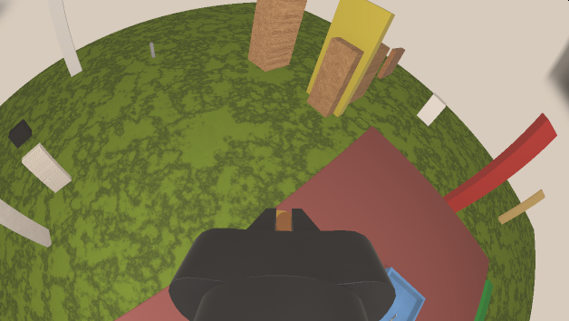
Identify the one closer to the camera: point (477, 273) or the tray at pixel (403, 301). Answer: The tray at pixel (403, 301)
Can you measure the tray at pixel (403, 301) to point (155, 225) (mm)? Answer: 1254 mm
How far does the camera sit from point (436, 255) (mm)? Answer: 439 mm
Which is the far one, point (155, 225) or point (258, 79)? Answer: Point (258, 79)
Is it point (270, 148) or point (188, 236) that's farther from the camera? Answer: Point (270, 148)
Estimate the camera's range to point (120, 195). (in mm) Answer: 1038 mm
